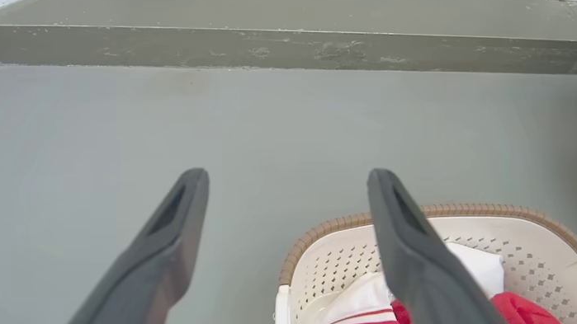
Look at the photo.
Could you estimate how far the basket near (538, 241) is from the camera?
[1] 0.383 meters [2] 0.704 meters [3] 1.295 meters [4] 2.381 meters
1
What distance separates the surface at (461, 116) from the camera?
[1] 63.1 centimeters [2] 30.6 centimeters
1
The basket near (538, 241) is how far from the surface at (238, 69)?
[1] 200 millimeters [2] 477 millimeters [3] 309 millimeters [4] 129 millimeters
2
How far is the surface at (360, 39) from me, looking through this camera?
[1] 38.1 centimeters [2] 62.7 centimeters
2
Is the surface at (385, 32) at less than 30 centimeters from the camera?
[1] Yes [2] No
2
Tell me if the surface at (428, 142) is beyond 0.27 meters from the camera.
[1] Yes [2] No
1
